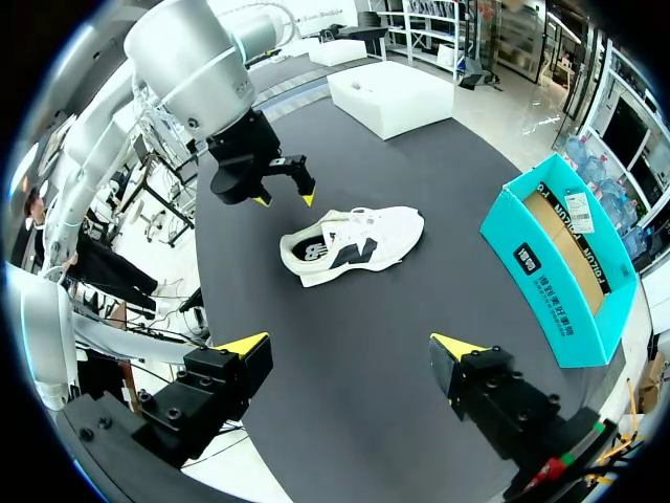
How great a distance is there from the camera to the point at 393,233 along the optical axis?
0.416 meters

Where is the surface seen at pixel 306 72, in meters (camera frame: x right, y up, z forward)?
(-0.299, 1.245, 1.070)

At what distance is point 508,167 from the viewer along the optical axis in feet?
1.638

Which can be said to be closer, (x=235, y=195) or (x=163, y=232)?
(x=235, y=195)

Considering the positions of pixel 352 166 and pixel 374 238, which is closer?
pixel 374 238

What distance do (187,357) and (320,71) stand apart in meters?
1.576

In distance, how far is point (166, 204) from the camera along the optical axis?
136.0 centimetres

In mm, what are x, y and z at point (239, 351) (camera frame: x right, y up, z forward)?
(-51, -43, 85)

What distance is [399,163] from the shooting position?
0.555 meters

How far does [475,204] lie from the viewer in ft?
1.534

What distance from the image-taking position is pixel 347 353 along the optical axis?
1.277 ft

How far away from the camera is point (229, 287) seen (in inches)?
19.31

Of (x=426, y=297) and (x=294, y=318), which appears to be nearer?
(x=426, y=297)

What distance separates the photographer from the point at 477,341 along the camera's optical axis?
1.153ft

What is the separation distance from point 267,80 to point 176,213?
4.517 ft

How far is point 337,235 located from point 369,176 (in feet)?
0.861

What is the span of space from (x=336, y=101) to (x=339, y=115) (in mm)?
94

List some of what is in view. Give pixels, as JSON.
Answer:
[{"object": "shoebox", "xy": [544, 283]}]
